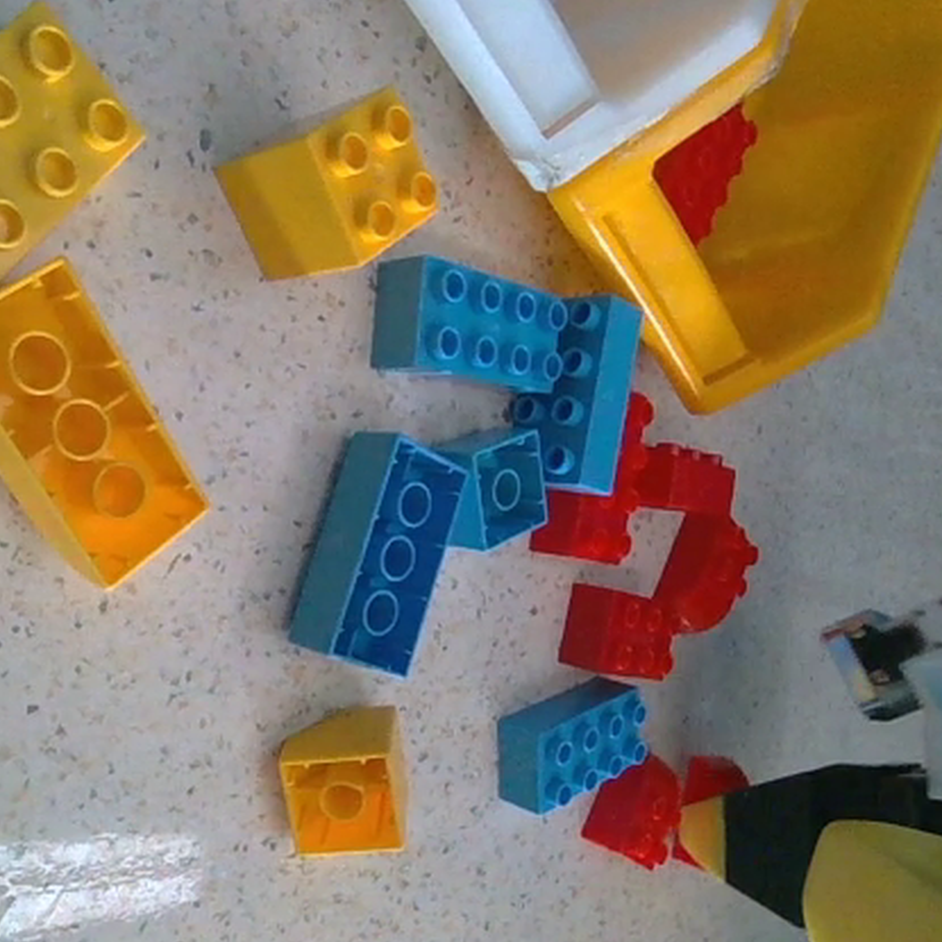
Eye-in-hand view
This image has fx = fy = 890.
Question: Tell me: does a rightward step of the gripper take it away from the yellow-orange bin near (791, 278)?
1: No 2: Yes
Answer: 1

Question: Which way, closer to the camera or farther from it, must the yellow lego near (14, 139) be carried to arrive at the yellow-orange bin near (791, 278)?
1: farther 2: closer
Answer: 1

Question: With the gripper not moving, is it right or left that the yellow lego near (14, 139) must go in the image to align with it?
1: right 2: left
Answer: 1

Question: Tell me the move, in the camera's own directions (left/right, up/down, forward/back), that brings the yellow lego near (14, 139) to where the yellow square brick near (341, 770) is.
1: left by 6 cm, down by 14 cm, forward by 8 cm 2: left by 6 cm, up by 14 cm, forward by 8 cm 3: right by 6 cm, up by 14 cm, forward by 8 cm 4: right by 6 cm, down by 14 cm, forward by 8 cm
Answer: 4

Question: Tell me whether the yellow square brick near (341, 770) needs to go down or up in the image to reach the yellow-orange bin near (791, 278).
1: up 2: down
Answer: 1

